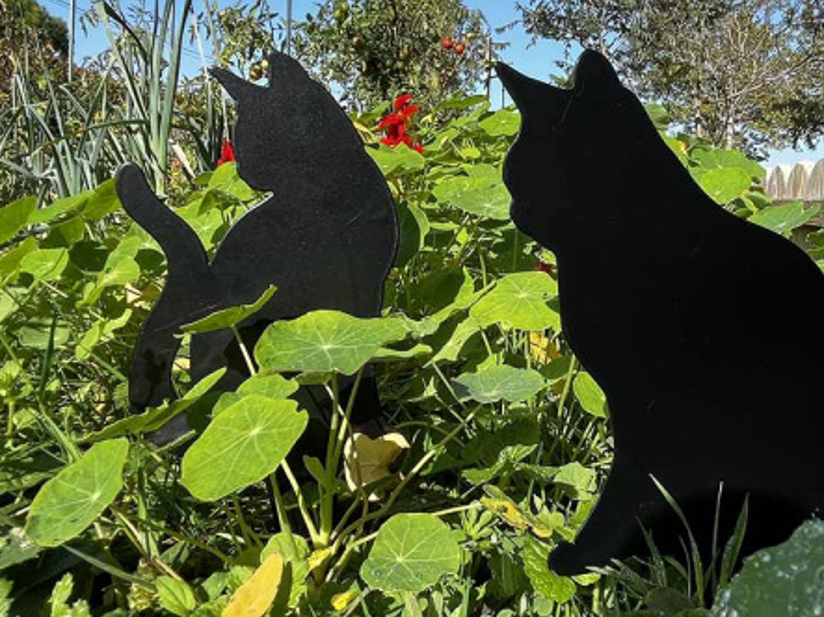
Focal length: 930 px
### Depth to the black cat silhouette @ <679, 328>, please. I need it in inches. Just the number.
20.8

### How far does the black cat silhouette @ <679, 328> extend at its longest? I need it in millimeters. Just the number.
289

